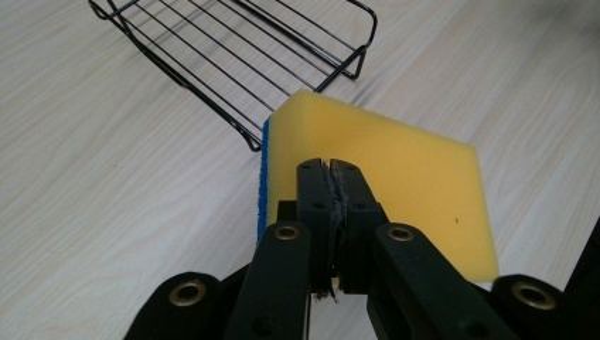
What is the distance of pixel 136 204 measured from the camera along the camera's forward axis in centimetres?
23.7

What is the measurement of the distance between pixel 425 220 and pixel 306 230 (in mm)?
97

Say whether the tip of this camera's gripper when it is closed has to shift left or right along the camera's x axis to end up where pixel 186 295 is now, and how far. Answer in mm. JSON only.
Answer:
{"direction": "left", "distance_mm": 32}

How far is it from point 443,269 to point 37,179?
304 mm

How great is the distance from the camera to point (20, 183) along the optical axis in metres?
0.24

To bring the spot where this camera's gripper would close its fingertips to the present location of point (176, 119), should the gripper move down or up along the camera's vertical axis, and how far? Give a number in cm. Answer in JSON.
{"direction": "up", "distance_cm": 5.2}

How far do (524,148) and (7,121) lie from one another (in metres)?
0.45

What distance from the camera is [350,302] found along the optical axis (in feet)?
0.69

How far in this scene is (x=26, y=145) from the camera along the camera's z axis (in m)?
0.26

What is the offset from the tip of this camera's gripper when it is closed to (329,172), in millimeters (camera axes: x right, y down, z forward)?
(2, -7, 6)

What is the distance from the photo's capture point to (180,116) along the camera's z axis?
268 millimetres

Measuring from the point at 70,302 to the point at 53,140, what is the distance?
13.7 centimetres

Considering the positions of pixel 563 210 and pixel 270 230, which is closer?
pixel 270 230

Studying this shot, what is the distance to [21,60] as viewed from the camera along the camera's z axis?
0.969 ft

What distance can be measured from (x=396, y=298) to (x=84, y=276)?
0.775ft

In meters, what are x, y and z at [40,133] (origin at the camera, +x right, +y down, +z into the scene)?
(-0.224, -0.031, 0.263)

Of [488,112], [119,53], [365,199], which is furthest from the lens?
[119,53]

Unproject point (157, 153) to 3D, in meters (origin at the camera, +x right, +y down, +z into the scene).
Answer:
(-0.118, -0.014, 0.254)

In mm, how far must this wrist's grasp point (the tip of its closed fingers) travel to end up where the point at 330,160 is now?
19

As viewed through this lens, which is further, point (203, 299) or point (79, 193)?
point (79, 193)

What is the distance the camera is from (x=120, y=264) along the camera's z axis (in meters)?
0.22

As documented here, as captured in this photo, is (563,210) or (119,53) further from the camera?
(119,53)

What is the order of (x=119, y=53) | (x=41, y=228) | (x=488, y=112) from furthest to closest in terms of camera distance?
1. (x=119, y=53)
2. (x=488, y=112)
3. (x=41, y=228)

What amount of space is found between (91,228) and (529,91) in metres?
0.39

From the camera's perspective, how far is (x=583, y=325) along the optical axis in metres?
0.05

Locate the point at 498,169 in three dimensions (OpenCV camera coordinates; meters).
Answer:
(0.161, -0.001, 0.247)

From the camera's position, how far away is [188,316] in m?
0.05
